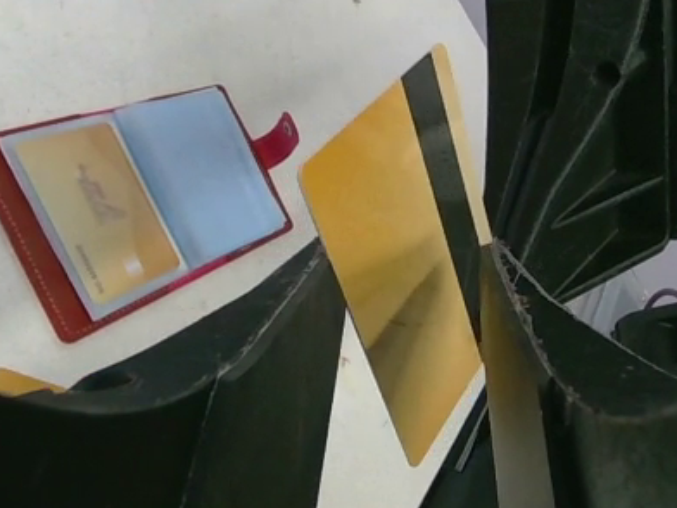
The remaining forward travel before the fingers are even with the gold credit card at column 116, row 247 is 101 millimeters.
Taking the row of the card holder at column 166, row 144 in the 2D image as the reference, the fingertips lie below it.
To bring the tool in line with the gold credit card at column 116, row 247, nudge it left.
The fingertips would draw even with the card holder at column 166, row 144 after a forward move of 171 millimeters.
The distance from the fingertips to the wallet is 250 millimeters.
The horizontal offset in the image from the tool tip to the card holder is 147 millimeters left.
